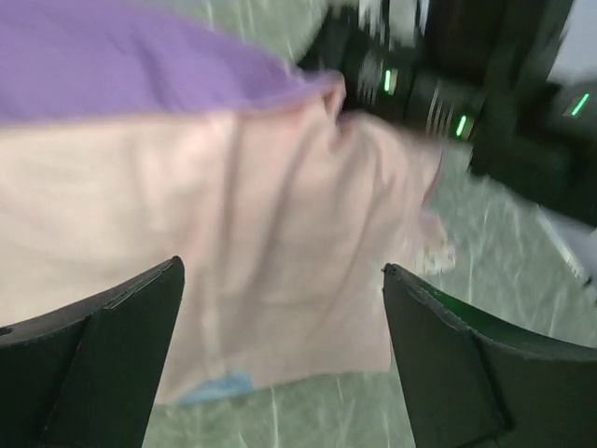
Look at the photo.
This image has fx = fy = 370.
Prompt: So is point 291,230 further from the camera than 60 cm, would you say?
(a) No
(b) Yes
Response: (a) No

Prompt: Depth of point 264,177 from the viewer?
(a) 24 cm
(b) 44 cm
Response: (a) 24 cm

Prompt: Work out whether point 403,272 or point 555,50 is the more distant one.
(a) point 555,50
(b) point 403,272
Response: (a) point 555,50

Prompt: Check which of point 460,106 and point 61,416 is farther from the camera.
(a) point 460,106
(b) point 61,416
Response: (a) point 460,106

Prompt: For this image, determine the depth of point 274,167.
(a) 13 cm
(b) 47 cm
(c) 7 cm
(d) 24 cm
Response: (d) 24 cm

Prompt: Report the point-to-point distance between point 460,106 and point 274,167.
(a) 6 cm
(b) 12 cm
(c) 27 cm
Response: (b) 12 cm

Prompt: distance point 403,272 and point 291,230
(a) 26 cm
(b) 13 cm
Response: (b) 13 cm

Prompt: If I drew a straight line from point 264,177 to point 61,416, how long would it be?
(a) 10 cm
(b) 19 cm
Response: (b) 19 cm

